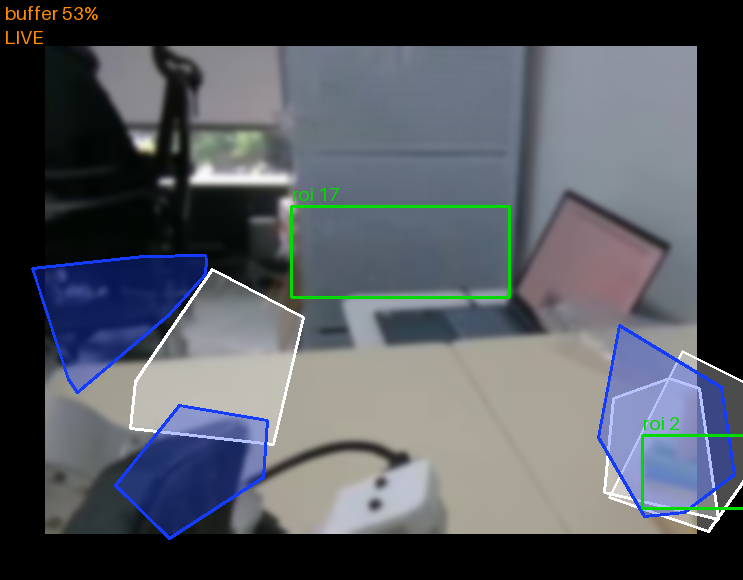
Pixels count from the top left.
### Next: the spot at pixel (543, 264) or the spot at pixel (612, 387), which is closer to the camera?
The spot at pixel (612, 387).

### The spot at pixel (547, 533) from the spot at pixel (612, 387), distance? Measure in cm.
Around 25.8 centimeters.

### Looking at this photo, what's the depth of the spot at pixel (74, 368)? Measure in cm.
Around 80.1 centimeters.

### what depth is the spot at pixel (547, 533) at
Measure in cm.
Around 47.5 centimeters.

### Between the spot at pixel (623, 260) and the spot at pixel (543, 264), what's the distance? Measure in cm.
Around 27.8 centimeters.

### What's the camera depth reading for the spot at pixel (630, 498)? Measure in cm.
Around 51.3 centimeters.

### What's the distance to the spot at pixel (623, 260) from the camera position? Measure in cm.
Around 110.9 centimeters.

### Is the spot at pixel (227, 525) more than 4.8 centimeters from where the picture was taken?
Yep.

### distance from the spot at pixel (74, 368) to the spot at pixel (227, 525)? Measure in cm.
Around 77.0 centimeters.

